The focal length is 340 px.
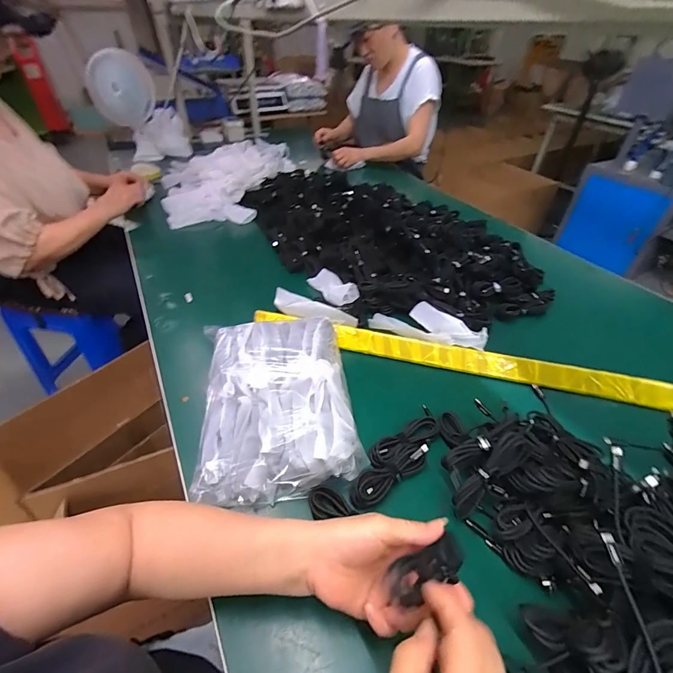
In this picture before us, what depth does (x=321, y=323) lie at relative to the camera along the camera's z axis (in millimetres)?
556

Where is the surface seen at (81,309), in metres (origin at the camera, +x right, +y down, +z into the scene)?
(-0.730, -0.076, 0.985)

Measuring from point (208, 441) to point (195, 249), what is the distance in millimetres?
764

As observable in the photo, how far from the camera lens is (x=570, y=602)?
1.103ft

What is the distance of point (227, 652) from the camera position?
0.31m

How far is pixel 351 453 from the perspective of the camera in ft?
1.33

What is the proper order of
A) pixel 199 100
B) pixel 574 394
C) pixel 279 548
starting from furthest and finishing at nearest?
1. pixel 199 100
2. pixel 574 394
3. pixel 279 548

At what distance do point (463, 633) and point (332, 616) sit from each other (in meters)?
0.18

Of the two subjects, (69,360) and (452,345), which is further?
(69,360)

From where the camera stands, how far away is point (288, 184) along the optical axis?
1.04m

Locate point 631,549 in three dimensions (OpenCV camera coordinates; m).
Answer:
(0.278, 0.201, 0.325)

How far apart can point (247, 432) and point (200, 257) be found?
2.438 feet

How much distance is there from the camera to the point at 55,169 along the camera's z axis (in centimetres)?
89.0

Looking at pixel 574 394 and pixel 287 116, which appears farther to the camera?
pixel 287 116

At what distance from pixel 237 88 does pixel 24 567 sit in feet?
6.43

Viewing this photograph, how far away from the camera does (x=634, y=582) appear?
318 millimetres

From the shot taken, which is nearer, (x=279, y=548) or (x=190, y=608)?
(x=279, y=548)

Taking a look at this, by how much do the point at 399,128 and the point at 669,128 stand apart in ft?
5.08

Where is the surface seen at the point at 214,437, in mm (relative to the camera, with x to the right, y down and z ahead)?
(-154, 127, 433)

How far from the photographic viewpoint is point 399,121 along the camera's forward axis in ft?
4.53

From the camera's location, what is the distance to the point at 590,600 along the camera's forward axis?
331 millimetres

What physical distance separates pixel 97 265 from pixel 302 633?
3.201 feet

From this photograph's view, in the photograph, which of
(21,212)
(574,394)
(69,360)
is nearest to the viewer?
(574,394)
